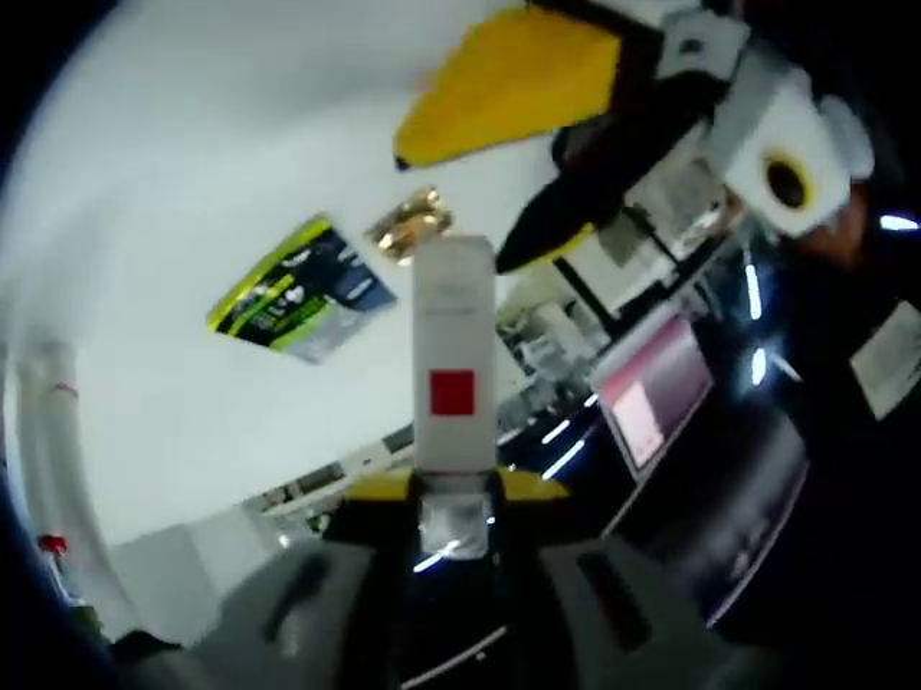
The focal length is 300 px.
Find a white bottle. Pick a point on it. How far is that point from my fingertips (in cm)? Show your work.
Where the fingertips would meet: at (482, 463), depth ≈ 12.8 cm
White bottle: at (454, 367), depth ≈ 9.9 cm
Forward = object depth − fingertip depth = 9.9 − 12.8 = -2.9 cm
Right of the fingertips ≈ -1.2 cm
Down from the fingertips ≈ -4.7 cm
Distance = √(forward² + right² + down²) = √((-2.9)² + (-1.2)² + (-4.7)²) = 5.7 cm
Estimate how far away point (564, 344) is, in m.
3.461
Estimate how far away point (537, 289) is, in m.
3.167
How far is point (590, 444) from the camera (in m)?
4.318
